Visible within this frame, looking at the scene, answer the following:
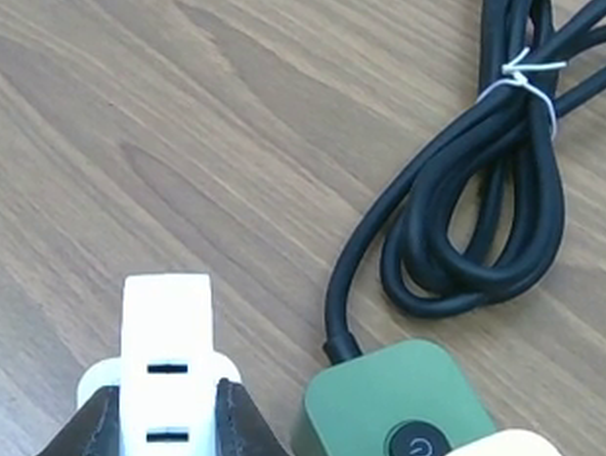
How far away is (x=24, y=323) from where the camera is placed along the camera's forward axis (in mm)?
242

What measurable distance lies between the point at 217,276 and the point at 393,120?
0.101 metres

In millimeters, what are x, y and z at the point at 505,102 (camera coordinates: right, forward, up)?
(71, 290, 44)

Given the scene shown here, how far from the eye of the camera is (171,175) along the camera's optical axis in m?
0.287

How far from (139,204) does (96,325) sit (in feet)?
0.171

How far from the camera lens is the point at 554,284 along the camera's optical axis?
0.903ft

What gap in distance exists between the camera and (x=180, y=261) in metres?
0.264

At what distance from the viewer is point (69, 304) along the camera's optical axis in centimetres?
24.9

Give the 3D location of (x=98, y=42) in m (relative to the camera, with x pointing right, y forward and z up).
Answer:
(-0.087, 0.327, 0.079)

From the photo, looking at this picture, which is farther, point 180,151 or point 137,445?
point 180,151

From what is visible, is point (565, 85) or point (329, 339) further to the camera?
point (565, 85)

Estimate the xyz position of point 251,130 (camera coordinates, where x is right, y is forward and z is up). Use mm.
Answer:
(-21, 304, 37)

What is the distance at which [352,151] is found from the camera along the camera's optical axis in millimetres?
303

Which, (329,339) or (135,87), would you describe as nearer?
(329,339)

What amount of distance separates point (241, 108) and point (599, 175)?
13.8cm

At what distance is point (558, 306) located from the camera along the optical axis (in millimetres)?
270

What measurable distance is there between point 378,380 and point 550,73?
143 mm

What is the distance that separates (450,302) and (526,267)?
2.5 cm

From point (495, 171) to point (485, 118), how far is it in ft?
0.063

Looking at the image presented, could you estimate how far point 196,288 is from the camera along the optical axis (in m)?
0.141

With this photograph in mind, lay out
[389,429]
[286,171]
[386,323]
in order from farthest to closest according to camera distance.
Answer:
[286,171] > [386,323] > [389,429]

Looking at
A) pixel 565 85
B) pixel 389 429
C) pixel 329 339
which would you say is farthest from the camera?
pixel 565 85

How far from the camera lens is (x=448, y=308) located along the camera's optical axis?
24.7 centimetres
